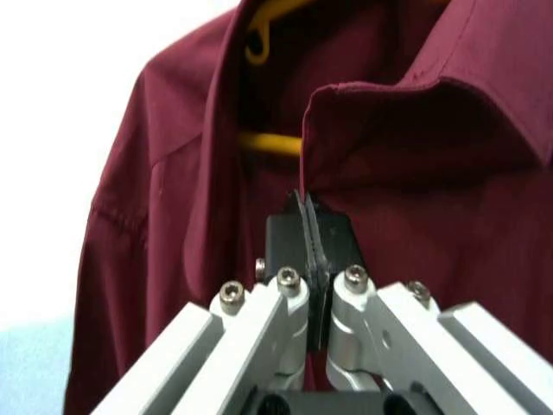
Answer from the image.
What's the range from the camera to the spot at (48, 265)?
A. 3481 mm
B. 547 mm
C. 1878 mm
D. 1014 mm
B. 547 mm
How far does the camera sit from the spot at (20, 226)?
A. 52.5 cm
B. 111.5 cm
A. 52.5 cm
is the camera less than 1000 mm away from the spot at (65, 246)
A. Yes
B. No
A. Yes
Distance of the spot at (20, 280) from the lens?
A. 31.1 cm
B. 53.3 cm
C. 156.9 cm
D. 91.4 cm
B. 53.3 cm
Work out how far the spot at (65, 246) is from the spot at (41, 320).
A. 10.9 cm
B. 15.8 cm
A. 10.9 cm
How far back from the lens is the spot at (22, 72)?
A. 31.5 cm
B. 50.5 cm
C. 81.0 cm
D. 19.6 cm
B. 50.5 cm
